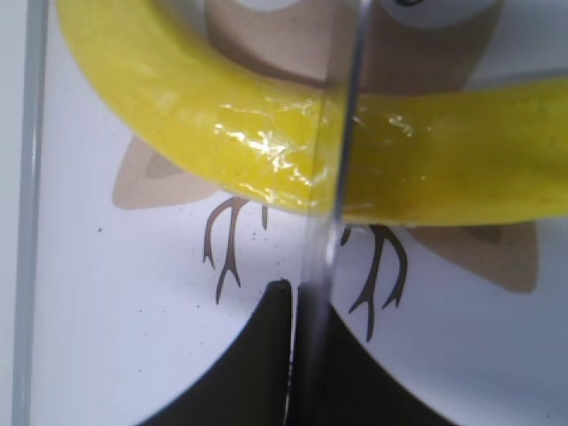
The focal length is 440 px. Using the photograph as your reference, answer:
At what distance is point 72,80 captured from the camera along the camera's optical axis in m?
0.16

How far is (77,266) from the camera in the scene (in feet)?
0.55

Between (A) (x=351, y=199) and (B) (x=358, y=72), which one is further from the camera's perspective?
(B) (x=358, y=72)

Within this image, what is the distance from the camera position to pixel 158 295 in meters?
0.16

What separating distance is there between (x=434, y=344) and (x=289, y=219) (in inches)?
2.39

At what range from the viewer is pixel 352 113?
10.4 centimetres

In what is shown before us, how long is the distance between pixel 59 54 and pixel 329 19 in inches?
3.79

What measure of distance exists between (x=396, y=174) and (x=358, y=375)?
0.154 ft

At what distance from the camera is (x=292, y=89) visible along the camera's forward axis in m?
0.11

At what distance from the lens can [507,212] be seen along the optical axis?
0.10m

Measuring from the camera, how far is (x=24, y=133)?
0.16 metres

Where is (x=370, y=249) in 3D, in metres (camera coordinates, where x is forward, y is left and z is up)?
(0.140, -0.027, -0.016)

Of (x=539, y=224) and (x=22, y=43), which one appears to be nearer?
(x=539, y=224)

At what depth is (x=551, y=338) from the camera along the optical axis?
0.432 ft

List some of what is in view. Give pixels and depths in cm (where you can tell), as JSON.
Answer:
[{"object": "blade", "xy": [333, 222]}, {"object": "banana", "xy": [222, 134], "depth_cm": 11.1}]

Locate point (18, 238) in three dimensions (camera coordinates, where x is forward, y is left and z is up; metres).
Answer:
(0.171, 0.103, -0.015)

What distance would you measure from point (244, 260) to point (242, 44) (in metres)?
0.07

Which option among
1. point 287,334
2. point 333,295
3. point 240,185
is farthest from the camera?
point 333,295
